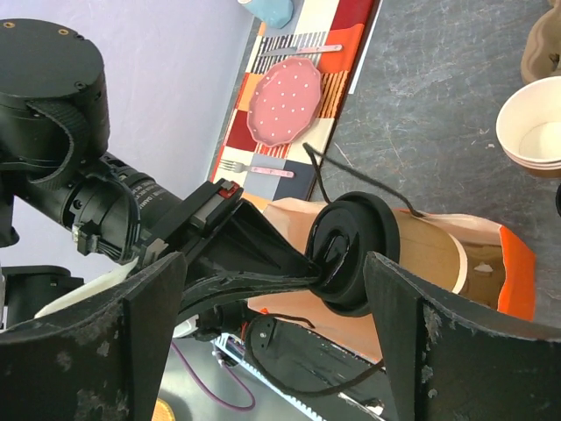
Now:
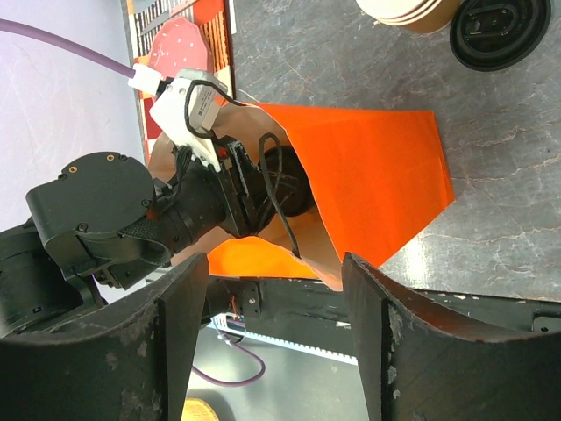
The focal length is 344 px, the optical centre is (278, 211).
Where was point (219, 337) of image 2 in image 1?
[213, 353]
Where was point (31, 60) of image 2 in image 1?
[160, 40]
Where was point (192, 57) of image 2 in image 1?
[301, 96]
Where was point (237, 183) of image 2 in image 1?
moved
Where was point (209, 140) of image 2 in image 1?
moved
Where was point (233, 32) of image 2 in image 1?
[350, 93]
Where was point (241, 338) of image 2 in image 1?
[235, 363]
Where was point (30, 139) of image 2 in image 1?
[128, 104]
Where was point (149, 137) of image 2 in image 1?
[228, 144]
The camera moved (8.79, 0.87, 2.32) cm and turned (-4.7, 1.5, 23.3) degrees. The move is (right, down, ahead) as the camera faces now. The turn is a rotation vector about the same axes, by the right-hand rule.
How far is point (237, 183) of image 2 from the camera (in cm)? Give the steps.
In image 1: it moved, so can't triangulate
Estimated depth ≈ 29.0 cm
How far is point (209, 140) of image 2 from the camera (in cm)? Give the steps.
In image 1: it moved, so can't triangulate
Estimated depth ≈ 26.1 cm
